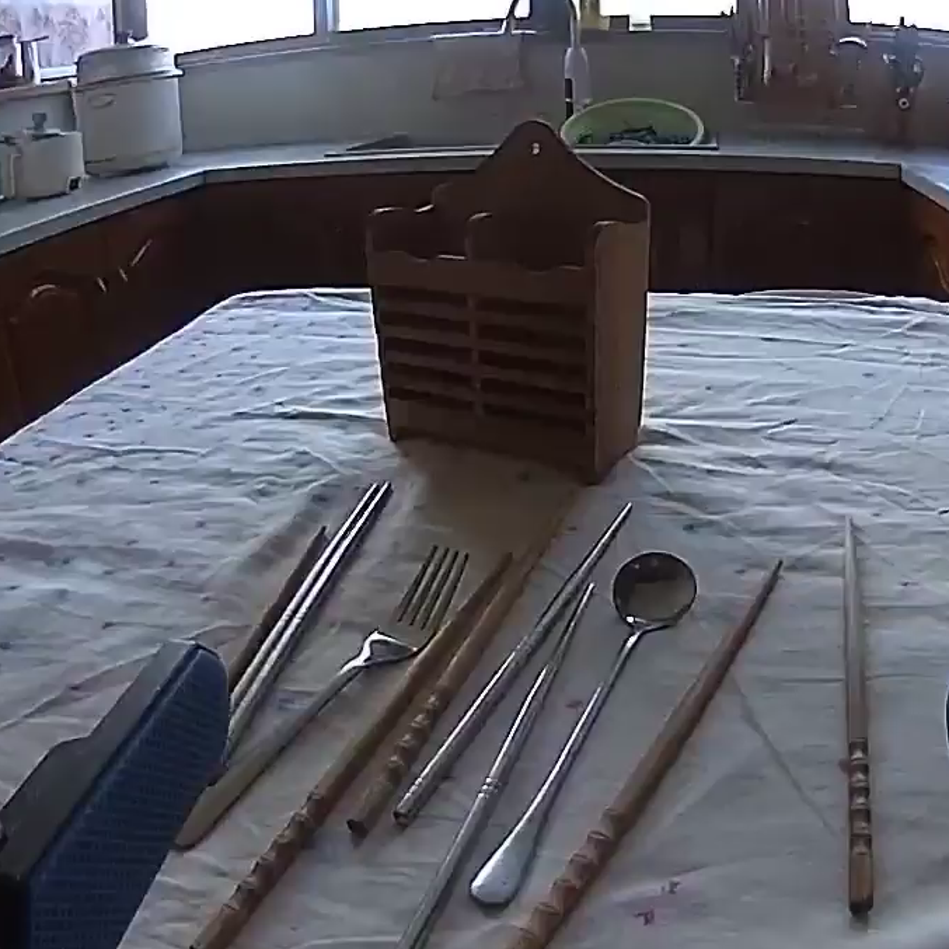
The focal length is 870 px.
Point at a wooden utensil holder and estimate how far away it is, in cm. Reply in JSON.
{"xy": [513, 288], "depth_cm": 44.8}
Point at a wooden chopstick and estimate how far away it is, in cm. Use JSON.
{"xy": [530, 939], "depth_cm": 20.2}
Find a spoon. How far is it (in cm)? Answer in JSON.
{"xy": [653, 585], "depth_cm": 35.3}
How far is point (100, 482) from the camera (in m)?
0.460
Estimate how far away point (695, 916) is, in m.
0.212
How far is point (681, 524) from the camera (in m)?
0.423
